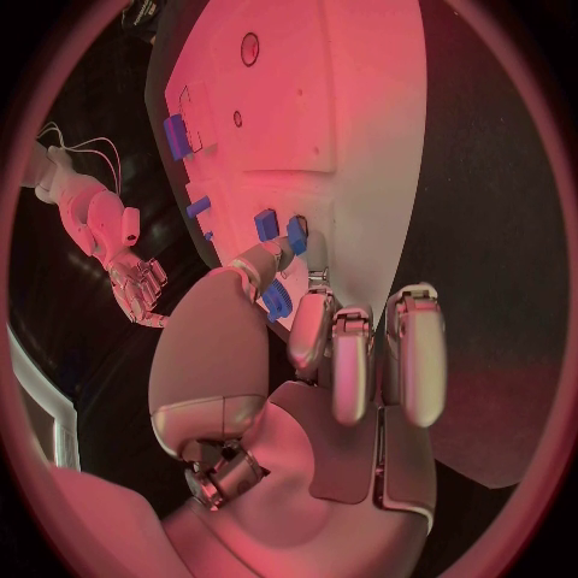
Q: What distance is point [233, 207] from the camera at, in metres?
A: 0.207 m.
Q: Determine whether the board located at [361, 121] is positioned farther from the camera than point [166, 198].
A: No.
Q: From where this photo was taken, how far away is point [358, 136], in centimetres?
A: 7.2 cm.
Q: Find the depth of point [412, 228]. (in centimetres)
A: 8.0 cm.
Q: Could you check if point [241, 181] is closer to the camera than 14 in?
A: Yes.
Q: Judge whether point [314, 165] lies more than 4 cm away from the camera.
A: Yes.
